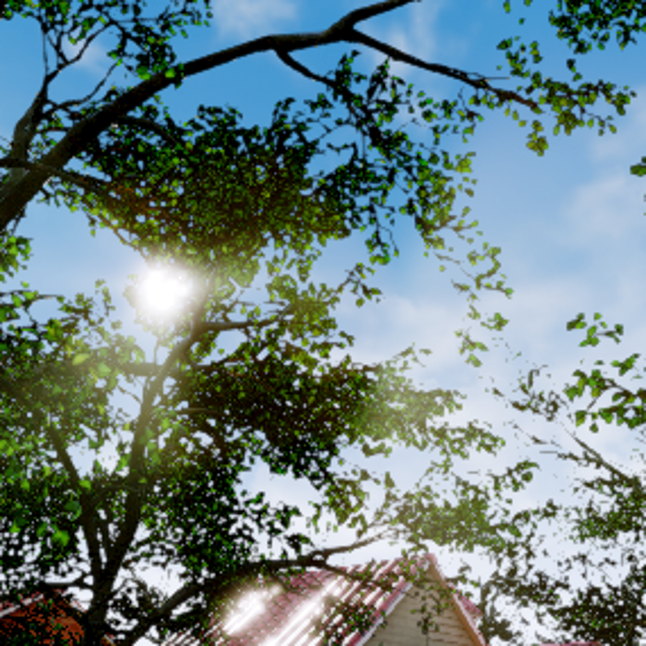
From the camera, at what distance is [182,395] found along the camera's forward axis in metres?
16.0

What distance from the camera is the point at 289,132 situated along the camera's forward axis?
9.01 metres

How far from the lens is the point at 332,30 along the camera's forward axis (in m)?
16.6

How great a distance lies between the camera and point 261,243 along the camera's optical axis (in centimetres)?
1110

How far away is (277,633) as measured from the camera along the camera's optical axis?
21.4 metres

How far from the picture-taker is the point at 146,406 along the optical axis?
542 inches

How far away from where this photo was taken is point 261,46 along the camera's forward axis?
1694 cm

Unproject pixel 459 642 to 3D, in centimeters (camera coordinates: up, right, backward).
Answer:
(-1048, 454, -2314)

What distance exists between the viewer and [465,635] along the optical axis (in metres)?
23.6

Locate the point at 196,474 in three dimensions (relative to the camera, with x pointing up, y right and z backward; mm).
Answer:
(-2638, -2123, -12628)

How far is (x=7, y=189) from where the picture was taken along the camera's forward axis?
1810cm
